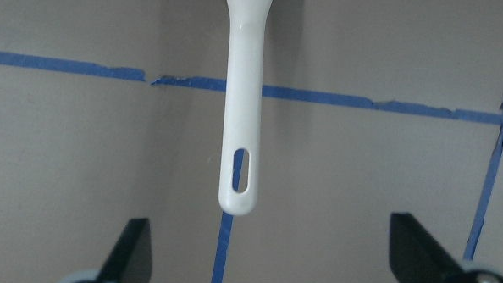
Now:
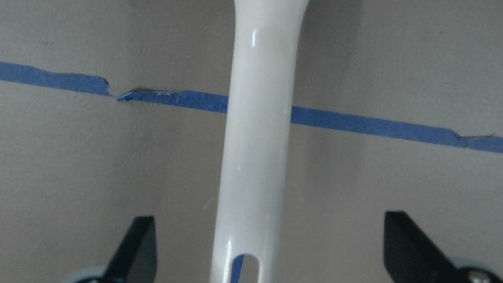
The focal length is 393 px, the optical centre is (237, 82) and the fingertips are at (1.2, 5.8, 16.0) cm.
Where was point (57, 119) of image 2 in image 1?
[109, 98]
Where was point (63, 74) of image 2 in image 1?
[115, 68]
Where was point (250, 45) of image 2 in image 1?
[239, 36]
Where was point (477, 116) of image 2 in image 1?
[382, 87]
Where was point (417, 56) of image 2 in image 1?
[340, 49]
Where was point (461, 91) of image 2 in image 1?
[370, 71]
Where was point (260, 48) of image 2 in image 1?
[244, 38]
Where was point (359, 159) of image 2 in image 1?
[310, 120]
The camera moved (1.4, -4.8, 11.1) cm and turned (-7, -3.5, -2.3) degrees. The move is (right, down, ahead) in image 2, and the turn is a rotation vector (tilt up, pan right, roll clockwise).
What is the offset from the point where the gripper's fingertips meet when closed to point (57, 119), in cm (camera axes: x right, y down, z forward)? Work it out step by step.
In image 1: (109, 98)
Lens distortion: small
Without the rotation = (109, 98) rotated by (7, 3.5, 2.3) degrees = (135, 45)
Shift in x = 135 - 57 = 78 px
Pixels from centre = 135 - 237 = -102 px
Depth = (focal length · move right - pixels from centre · move ahead) / shift = (393 · 1.4 - (-102) · 11.1) / 78 = (550.2 - (-1132.2)) / 78 = 1682.4 / 78 = 21.6 cm
Right of the camera = (x - centre x) · depth / focal length = (57 - 237) · 21.6 / 393 = -9.9 cm
Down from the camera = (y - centre y) · depth / focal length = (119 - 82) · 21.6 / 393 = 2.0 cm
From the fingertips = (right, down, depth) - fingertips = (-9.9, 2.0, 21.6) - (1.2, 5.8, 16.0) = (-11.1, -3.8, 5.6) cm
Would closing now pinch that exact spot? no
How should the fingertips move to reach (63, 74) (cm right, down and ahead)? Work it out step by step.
In image 1: (115, 68)
Lens distortion: small
Without the rotation = (115, 68) rotated by (7, 3.5, 2.3) degrees = (141, 16)
Shift in x = 141 - 63 = 78 px
Pixels from centre = 141 - 237 = -96 px
Depth = (focal length · move right - pixels from centre · move ahead) / shift = (393 · 1.4 - (-96) · 11.1) / 78 = (550.2 - (-1065.6)) / 78 = 1615.8 / 78 = 20.7 cm
Right of the camera = (x - centre x) · depth / focal length = (63 - 237) · 20.7 / 393 = -9.2 cm
Down from the camera = (y - centre y) · depth / focal length = (74 - 82) · 20.7 / 393 = -0.4 cm
From the fingertips = (right, down, depth) - fingertips = (-9.2, -0.4, 20.7) - (1.2, 5.8, 16.0) = (-10.4, -6.2, 4.7) cm
Would closing now pinch that exact spot? no
